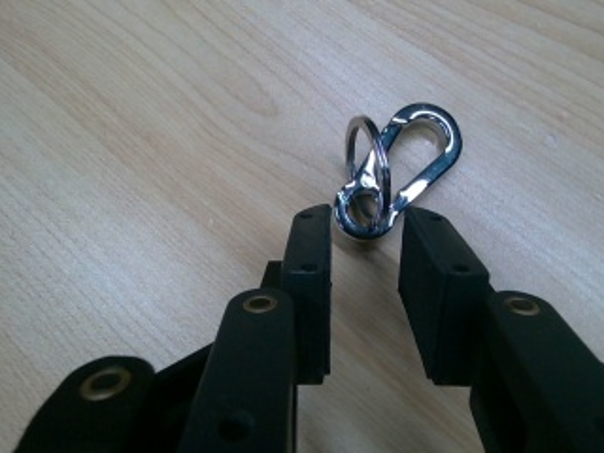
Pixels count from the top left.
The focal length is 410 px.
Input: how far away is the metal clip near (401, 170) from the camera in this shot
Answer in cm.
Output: Roughly 12.4cm from the viewpoint.
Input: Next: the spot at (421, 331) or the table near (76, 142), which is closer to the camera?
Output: That's the spot at (421, 331).
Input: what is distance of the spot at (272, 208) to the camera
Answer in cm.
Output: I'd say 12.6cm.
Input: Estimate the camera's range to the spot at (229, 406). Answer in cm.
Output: Estimated at 5.2cm.
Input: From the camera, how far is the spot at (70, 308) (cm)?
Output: I'd say 12.6cm.
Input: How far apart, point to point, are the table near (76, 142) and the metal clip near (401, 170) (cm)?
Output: Roughly 10.6cm.
